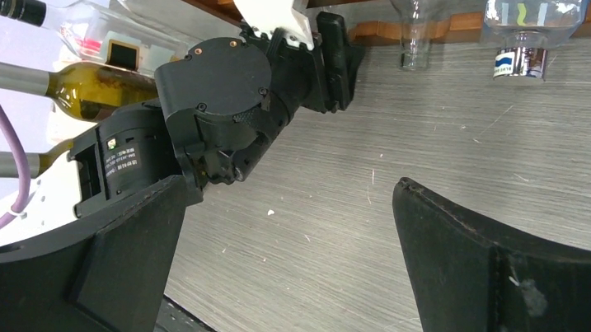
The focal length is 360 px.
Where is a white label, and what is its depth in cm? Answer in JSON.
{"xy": [505, 58], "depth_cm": 25.8}
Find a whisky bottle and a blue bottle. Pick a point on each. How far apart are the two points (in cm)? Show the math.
Whisky bottle: pixel (105, 38), depth: about 44.9 cm
Blue bottle: pixel (537, 7), depth: about 24.2 cm
Offset across the image: about 40.8 cm
Depth offset = 44.9 - 24.2 = 20.7 cm
Total distance = sqrt(offset across the image^2 + depth offset^2) = sqrt(40.8^2 + 20.7^2) = 45.8 cm
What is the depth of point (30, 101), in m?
0.80
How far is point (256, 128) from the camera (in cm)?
24.6
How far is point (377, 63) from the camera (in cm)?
40.2
